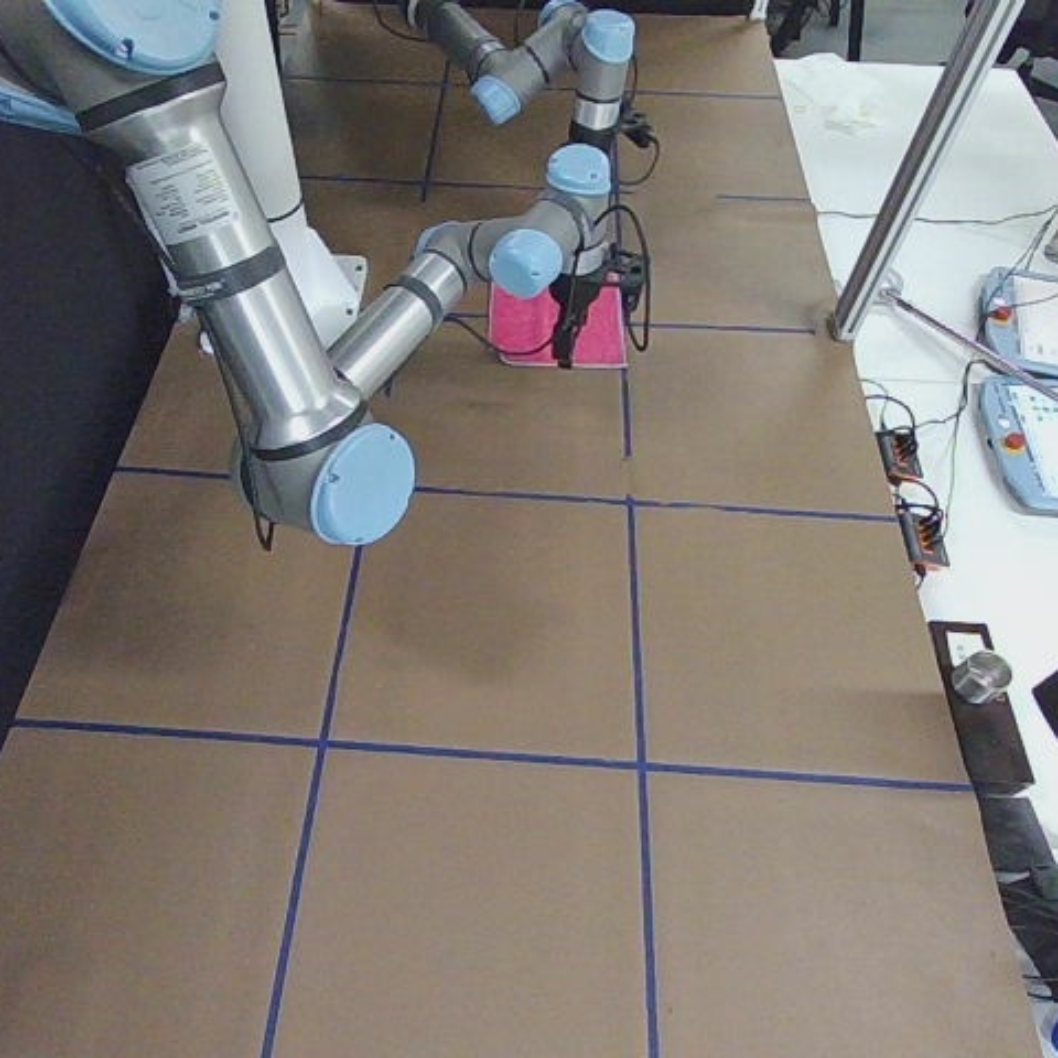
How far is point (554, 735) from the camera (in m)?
1.03
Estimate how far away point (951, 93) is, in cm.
108.1
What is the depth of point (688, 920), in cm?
91.0
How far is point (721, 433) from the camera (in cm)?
132.1
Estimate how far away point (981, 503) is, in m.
1.37
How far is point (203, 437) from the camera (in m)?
1.31
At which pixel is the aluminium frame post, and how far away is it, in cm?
(977, 40), 102.6 cm
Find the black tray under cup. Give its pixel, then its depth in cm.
(995, 750), 105.8 cm
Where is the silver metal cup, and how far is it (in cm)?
(981, 675), 109.4 cm
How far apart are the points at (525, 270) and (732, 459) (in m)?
0.53
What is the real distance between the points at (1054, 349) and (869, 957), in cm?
162.4
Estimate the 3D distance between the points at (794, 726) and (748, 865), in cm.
18.9
